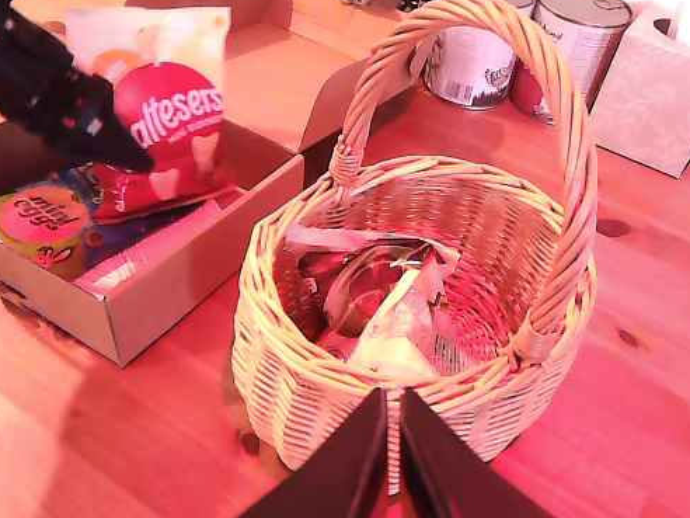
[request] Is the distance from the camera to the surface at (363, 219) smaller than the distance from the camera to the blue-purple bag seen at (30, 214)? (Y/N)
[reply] Y
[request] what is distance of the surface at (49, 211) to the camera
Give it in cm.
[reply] The depth is 49.9 cm.
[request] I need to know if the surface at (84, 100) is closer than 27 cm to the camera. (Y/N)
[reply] N
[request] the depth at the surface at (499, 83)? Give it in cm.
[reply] About 70.1 cm from the camera.
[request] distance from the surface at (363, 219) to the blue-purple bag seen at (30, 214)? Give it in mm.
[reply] Looks like 255 mm.
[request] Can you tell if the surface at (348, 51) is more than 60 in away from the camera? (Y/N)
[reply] N
